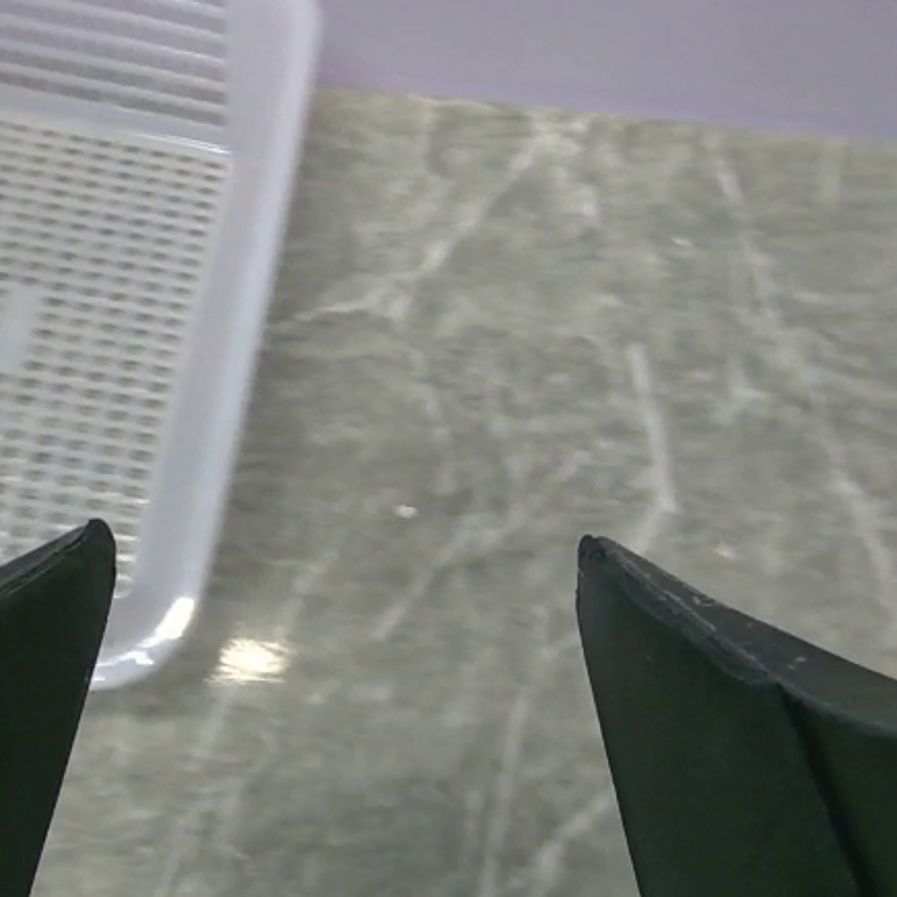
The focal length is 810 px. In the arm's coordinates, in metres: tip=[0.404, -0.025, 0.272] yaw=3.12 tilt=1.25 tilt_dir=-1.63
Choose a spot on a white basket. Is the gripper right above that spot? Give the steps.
White basket: pixel (9, 170)
Where the gripper would land: (297, 684)
Error right in the picture: about -0.178 m
Error up in the picture: about 0.274 m
Picture right, in the arm's axes = (cos(yaw), sin(yaw)) = (cos(3.12), sin(3.12)) = (-1.000, 0.022)
Picture up, in the arm's axes = (-sin(yaw), cos(yaw)) = (-0.022, -1.000)
Move = error right * picture right + error up * picture up = -0.178 * (-1.000, 0.022) + 0.274 * (-0.022, -1.000) = (0.172, -0.278) m
Goal = tip + move = (0.404, -0.025) + (0.172, -0.278) = (0.576, -0.303) m
Distance to move = sqrt(0.172^2 + (-0.278)^2) = 0.327 m
Lined up (within 0.02 m)? 0.327 >= 0.02, so no
